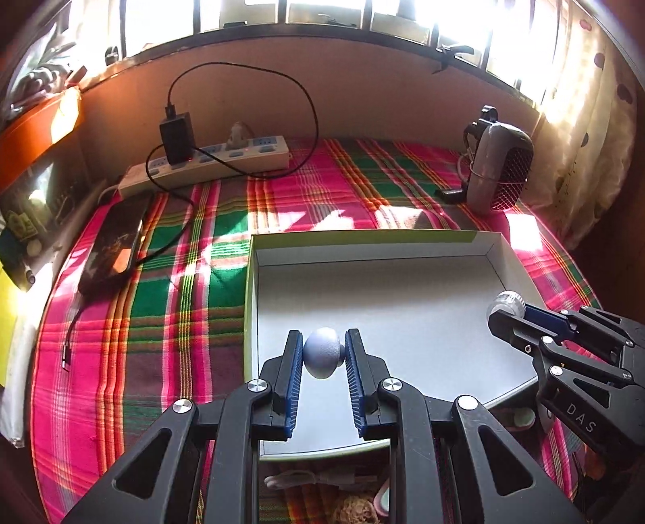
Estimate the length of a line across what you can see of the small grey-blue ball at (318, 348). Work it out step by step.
True span ≈ 1.9 cm
Edges: (308, 337), (337, 367)
Apparent span = √((337 − 308)² + (367 − 337)²) = 42 px
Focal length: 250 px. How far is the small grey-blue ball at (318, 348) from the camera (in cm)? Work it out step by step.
Depth = focal length × true span ÷ apparent span = 250 × 1.9 ÷ 42 = 11.3 cm
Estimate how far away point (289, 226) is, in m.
0.235
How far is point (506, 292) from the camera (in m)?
0.138
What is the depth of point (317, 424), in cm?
12.8
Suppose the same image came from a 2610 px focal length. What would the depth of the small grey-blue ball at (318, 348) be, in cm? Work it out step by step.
Depth = focal length × true span ÷ apparent span = 2610 × 1.9 ÷ 42 = 118.1 cm
